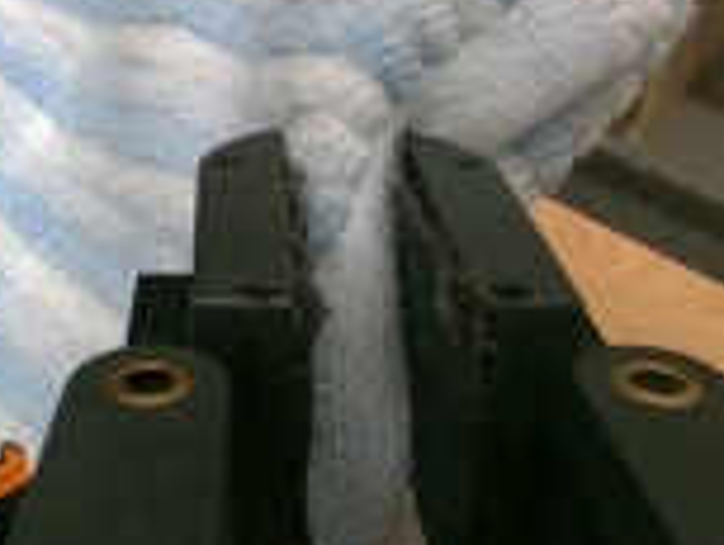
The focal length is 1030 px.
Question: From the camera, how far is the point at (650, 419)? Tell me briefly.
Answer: Estimated at 6.9 cm.

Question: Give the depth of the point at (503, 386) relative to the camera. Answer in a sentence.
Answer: The camera is 7.9 cm from the point at (503, 386).

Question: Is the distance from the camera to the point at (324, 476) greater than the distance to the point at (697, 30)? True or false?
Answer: False

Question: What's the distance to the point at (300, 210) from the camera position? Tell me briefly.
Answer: 10.4 cm.

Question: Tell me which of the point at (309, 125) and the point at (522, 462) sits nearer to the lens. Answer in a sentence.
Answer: The point at (522, 462) is closer to the camera.

